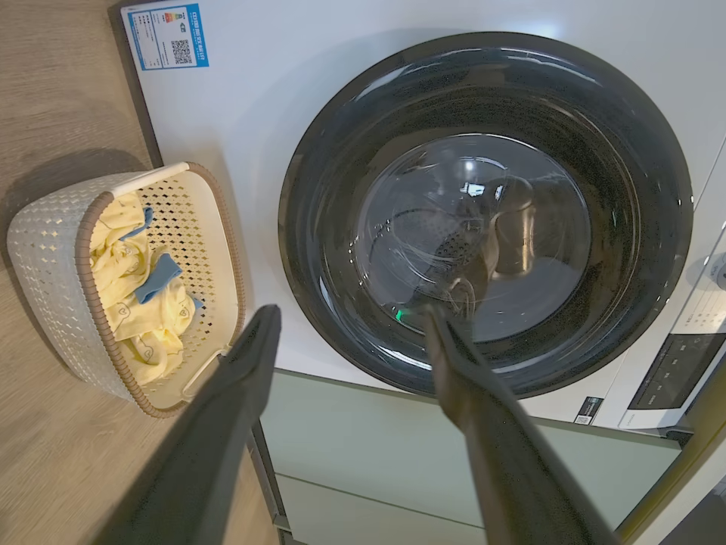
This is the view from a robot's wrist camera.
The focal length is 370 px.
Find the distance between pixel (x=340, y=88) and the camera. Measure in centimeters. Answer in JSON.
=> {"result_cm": 41.3}
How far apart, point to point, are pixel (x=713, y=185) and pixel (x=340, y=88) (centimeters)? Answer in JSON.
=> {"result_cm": 41.5}
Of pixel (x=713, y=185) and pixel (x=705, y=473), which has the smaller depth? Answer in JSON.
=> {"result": "pixel (x=713, y=185)"}
